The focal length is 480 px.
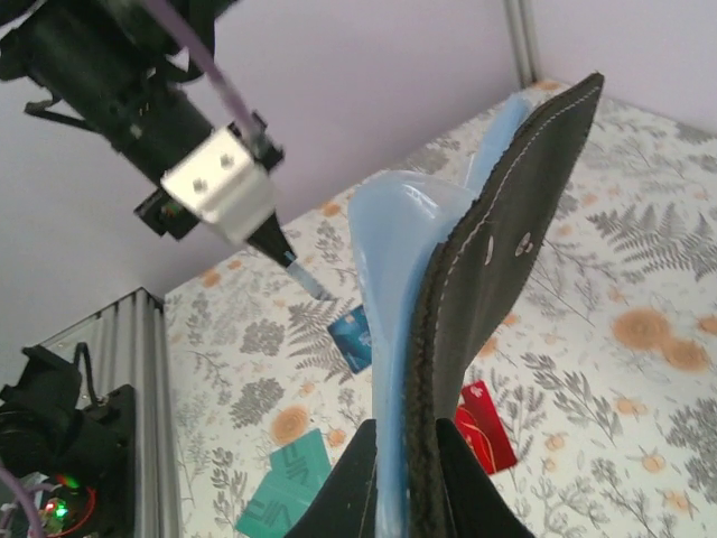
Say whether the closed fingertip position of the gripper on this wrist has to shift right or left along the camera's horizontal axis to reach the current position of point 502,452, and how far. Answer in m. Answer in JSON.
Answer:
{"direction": "right", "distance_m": 0.105}

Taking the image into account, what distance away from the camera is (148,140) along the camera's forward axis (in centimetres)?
30.8

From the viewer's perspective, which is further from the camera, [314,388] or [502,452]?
[314,388]

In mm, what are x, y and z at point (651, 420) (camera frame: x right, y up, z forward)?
(223, -116, 343)

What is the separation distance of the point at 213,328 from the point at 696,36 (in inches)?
26.36

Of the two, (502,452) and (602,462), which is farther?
(502,452)

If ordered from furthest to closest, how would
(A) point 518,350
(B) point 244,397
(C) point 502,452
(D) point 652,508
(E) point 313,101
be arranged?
(E) point 313,101 → (B) point 244,397 → (A) point 518,350 → (C) point 502,452 → (D) point 652,508

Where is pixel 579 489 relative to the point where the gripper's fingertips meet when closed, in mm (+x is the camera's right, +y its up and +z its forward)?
(149, -125, 238)

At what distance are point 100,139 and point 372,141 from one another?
1.252ft

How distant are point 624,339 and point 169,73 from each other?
40.4 cm

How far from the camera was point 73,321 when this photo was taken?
78.0 cm

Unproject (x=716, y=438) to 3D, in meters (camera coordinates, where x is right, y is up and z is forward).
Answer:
(0.255, -0.121, 0.316)

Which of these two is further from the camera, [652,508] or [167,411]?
[167,411]

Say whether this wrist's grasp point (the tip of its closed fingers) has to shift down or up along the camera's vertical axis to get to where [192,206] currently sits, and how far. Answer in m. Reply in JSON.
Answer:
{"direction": "up", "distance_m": 0.067}

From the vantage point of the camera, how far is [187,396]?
57.3 cm

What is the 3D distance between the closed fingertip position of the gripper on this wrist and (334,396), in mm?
403

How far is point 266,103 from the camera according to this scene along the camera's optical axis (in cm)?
69.9

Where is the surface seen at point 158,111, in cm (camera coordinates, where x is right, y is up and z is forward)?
(-12.2, 9.6, 30.7)

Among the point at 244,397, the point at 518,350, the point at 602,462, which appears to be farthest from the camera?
the point at 244,397

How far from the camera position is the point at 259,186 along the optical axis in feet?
0.897

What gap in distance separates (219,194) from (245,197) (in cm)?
1.4

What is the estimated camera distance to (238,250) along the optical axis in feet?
2.625

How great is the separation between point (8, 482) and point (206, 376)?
0.648 feet

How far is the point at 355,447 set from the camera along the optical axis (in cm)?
7.9

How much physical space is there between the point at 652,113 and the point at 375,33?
1.312 feet

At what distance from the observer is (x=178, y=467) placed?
1.644 feet

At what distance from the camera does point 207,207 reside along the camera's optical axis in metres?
0.265
